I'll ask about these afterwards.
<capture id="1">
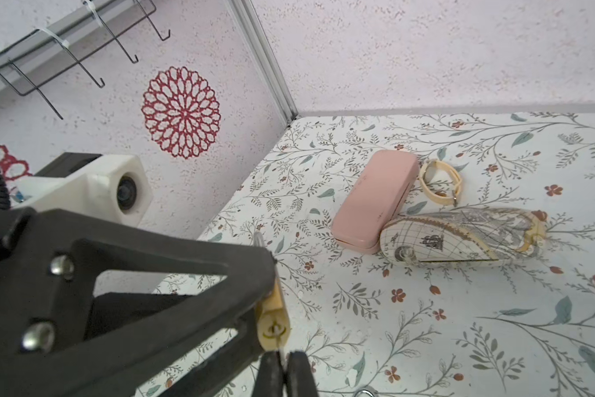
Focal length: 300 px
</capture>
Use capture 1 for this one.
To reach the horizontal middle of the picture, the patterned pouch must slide left.
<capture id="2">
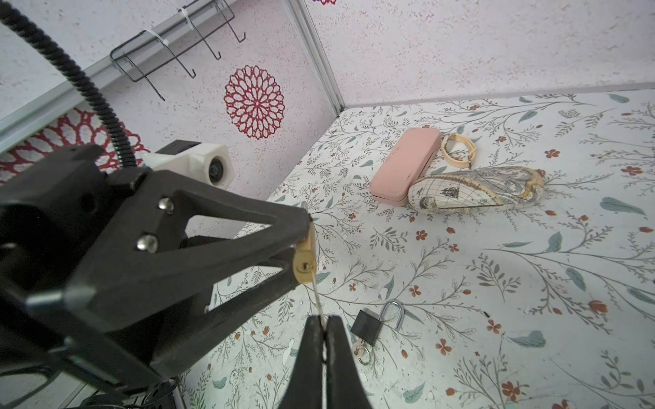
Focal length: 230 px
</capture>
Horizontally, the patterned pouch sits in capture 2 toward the right.
